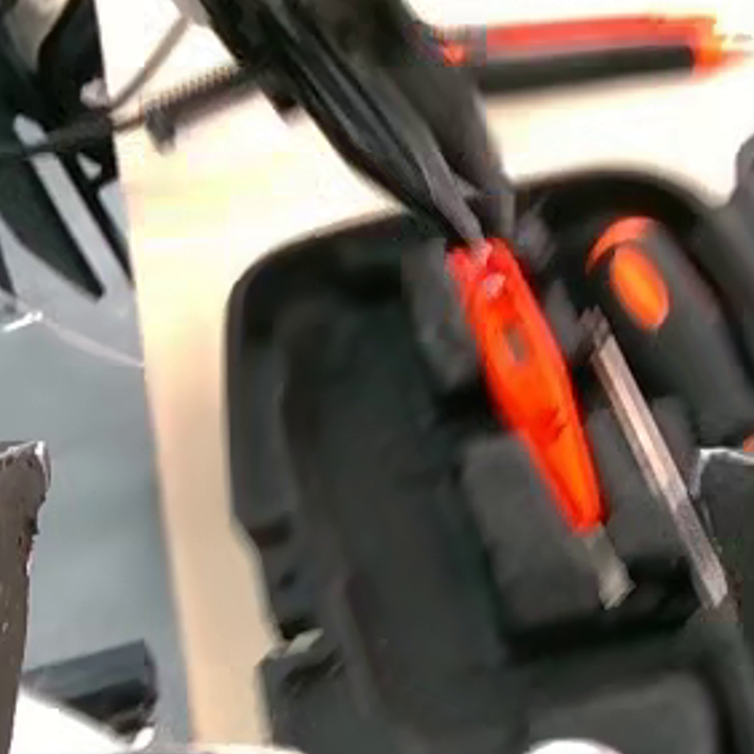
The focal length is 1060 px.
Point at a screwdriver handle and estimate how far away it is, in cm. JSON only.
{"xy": [656, 303], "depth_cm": 27.4}
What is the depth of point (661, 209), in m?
0.303
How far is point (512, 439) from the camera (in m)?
0.255
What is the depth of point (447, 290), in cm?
29.5
